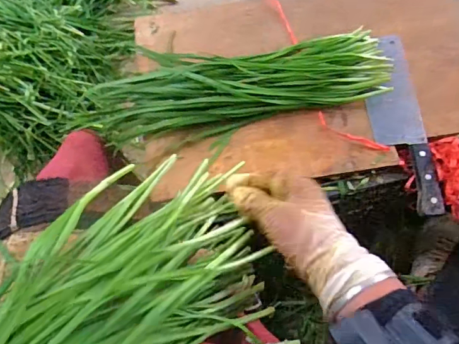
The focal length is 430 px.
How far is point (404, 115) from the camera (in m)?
0.584
